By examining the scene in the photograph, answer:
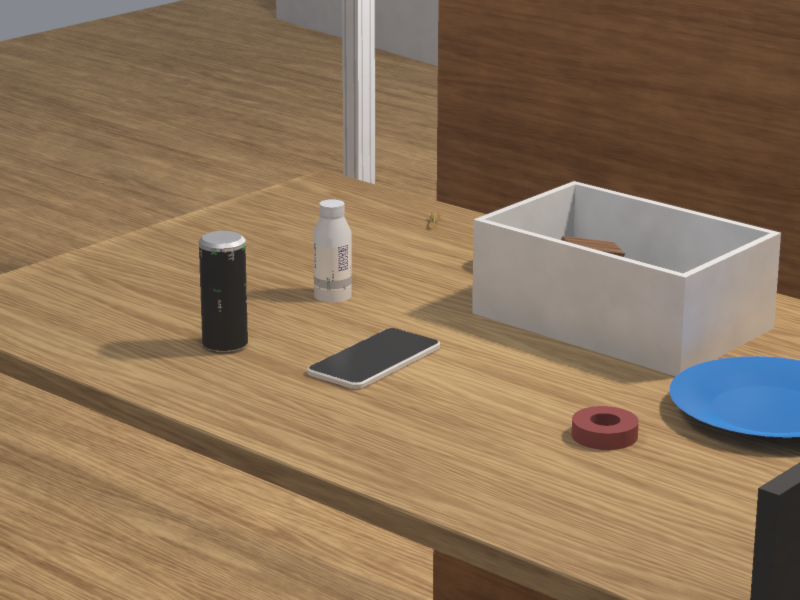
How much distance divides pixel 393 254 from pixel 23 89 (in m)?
4.262

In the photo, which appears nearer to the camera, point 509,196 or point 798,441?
point 798,441

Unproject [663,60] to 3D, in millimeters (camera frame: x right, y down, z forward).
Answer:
(373, -339, 2916)

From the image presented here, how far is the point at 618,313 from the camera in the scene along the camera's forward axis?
2341 millimetres

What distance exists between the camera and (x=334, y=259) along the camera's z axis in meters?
2.505

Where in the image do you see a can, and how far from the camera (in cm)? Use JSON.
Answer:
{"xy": [223, 291], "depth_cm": 233.9}

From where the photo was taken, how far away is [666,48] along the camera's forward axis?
2.907 metres

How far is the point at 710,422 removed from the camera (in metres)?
2.148

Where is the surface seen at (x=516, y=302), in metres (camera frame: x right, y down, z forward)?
(0.138, 0.003, 2.439)

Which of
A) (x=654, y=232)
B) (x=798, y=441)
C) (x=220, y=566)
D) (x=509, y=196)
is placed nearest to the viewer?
(x=798, y=441)

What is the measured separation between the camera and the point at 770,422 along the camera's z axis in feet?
7.169

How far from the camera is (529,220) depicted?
8.272 feet

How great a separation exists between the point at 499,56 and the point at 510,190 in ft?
0.685

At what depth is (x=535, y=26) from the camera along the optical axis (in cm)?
305.2

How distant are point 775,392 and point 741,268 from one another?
16.9 cm

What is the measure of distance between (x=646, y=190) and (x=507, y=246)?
626mm

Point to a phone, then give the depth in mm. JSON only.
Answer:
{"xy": [373, 358], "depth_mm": 2337}

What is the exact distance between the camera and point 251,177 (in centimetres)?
584.1

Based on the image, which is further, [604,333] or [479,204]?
[479,204]
